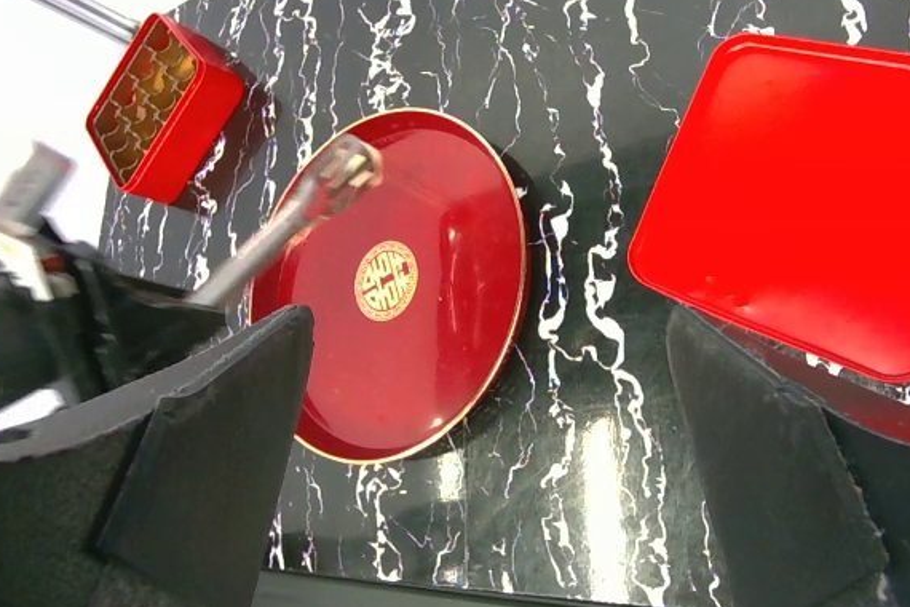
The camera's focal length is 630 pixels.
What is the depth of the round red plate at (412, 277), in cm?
52.4
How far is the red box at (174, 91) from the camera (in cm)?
75.2
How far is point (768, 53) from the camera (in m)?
0.419
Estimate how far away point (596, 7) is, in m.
0.506
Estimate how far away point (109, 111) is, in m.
0.803
